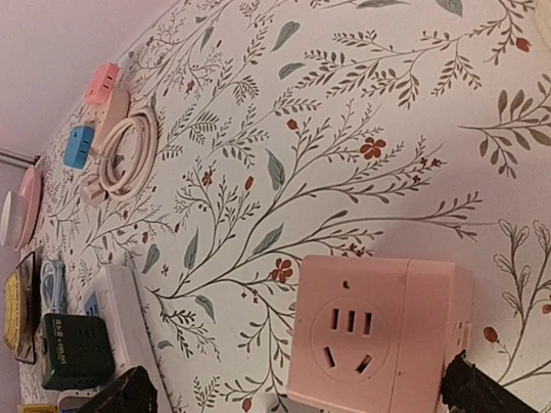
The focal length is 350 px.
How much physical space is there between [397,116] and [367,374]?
0.138 metres

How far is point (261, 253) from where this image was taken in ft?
0.731

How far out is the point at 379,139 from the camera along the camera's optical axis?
0.187 meters

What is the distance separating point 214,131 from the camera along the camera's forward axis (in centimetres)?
28.2

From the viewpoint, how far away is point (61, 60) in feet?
1.654

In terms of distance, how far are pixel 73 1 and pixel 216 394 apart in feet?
1.748

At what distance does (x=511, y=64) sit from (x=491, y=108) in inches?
1.17

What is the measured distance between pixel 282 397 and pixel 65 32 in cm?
58.4

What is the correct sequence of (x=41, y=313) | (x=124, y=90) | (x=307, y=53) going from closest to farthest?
(x=307, y=53), (x=124, y=90), (x=41, y=313)

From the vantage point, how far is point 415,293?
101mm

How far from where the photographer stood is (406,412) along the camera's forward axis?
0.304 ft

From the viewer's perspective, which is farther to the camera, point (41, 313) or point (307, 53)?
point (41, 313)

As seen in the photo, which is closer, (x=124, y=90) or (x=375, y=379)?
(x=375, y=379)

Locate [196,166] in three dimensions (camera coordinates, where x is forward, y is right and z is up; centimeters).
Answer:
(28.6, -6.6, 3.4)

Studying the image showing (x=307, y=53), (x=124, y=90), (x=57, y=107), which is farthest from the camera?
(x=57, y=107)

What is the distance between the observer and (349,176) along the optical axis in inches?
7.66

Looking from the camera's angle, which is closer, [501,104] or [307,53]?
[501,104]

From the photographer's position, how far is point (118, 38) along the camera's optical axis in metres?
0.485

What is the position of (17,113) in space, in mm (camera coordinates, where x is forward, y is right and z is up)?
(618, -579, 207)

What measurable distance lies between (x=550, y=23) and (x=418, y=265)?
5.38 inches

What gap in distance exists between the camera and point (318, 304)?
4.79 inches

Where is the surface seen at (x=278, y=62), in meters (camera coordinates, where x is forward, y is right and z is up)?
(0.254, 0.002, 0.110)

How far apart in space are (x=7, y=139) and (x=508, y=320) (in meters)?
1.000
